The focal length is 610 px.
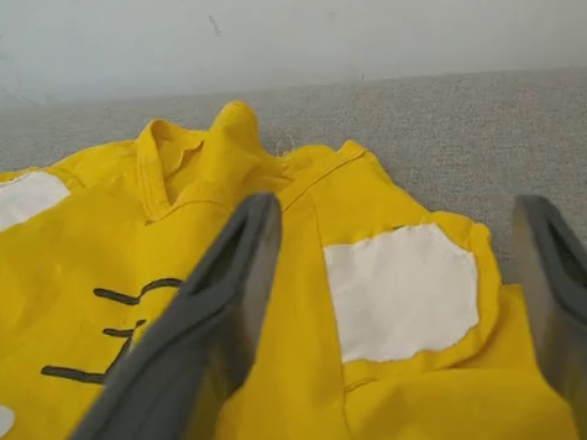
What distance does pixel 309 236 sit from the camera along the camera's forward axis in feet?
0.920

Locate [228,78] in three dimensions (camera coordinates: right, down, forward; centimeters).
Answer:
(-6.2, -13.3, 57.9)

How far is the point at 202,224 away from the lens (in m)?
0.274

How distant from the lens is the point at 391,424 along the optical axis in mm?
202

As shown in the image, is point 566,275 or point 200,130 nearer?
point 566,275

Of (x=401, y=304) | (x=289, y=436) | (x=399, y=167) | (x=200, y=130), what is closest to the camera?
(x=289, y=436)

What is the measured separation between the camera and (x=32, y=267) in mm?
301

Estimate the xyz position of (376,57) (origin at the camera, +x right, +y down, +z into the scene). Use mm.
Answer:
(70, -141, 519)

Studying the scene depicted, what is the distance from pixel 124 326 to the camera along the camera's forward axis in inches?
10.68

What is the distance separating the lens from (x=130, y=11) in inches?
21.75

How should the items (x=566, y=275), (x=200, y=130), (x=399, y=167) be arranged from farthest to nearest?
(x=200, y=130) → (x=399, y=167) → (x=566, y=275)

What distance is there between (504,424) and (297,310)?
93 millimetres

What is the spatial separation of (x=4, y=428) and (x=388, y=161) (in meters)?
0.198

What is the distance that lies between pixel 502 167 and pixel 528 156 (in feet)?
0.055

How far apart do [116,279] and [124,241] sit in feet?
0.079

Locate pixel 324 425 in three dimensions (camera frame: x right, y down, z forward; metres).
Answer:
(0.011, 0.066, 0.210)

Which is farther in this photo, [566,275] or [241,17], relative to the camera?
[241,17]

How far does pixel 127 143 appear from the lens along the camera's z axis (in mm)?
380

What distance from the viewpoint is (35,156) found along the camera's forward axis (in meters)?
0.422

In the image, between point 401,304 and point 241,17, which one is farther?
point 241,17

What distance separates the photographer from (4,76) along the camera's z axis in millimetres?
652

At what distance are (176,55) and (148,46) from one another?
1.02 inches

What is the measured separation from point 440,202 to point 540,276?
202 mm
